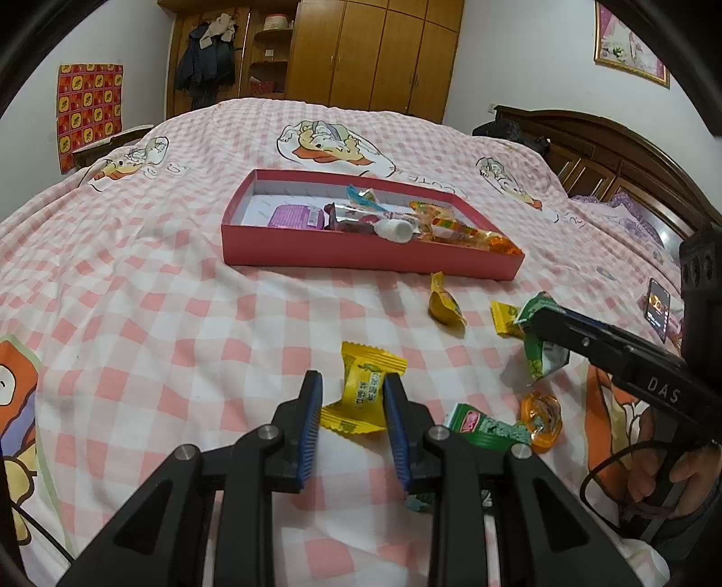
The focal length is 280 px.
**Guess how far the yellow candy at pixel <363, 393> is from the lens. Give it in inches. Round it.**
5 in

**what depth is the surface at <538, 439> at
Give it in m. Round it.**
0.12 m

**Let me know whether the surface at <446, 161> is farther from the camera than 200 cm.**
No

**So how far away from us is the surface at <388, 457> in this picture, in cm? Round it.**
11 cm

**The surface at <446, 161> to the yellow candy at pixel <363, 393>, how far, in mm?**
748 mm

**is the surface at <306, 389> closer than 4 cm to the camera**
No

